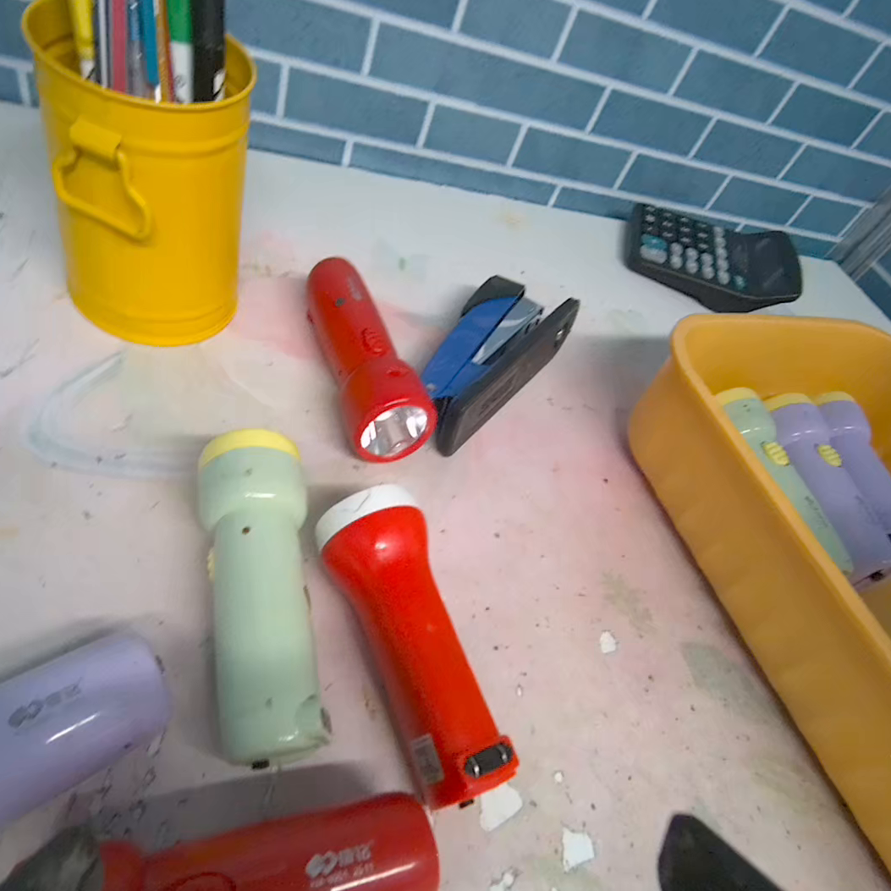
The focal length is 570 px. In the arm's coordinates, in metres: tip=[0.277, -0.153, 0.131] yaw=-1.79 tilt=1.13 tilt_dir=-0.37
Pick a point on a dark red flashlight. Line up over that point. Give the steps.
Dark red flashlight: at (272, 884)
Where the gripper would land: (289, 879)
Error right in the image ~ -0.005 m
Error up in the image ~ -0.001 m
Image right, in the arm's axes = (cos(yaw), sin(yaw)) = (cos(-1.79), sin(-1.79)) = (-0.217, -0.976)
Image up, in the arm's axes = (-sin(yaw), cos(yaw)) = (0.976, -0.217)
Move = error right * image right + error up * image up = -0.005 * (-0.217, -0.976) + (-0.001) * (0.976, -0.217) = (0.000, 0.005) m
Goal = tip + move = (0.277, -0.153) + (0.000, 0.005) = (0.277, -0.148) m
Distance to move = sqrt(0.000**2 + 0.005**2) = 0.005 m
Already lined up (within 0.02 m)? 0.005 < 0.02, so yes
